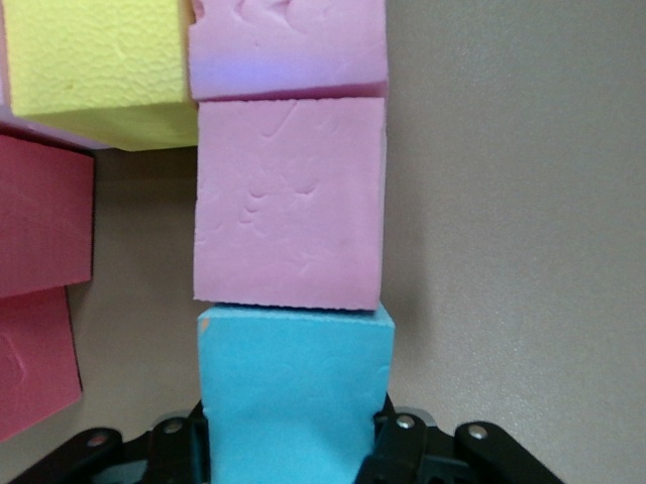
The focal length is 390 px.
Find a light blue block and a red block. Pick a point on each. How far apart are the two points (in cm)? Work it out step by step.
Light blue block: pixel (295, 378), depth ≈ 11.5 cm
Red block: pixel (45, 182), depth ≈ 15.9 cm
Difference across the image ≈ 12.5 cm
Depth difference = 15.9 - 11.5 = 4.4 cm
Distance = sqrt(difference across the image^2 + depth difference^2) = sqrt(12.5^2 + 4.4^2) = 13.3 cm
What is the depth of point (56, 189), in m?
0.165
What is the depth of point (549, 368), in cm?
16.4
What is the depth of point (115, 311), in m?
0.190
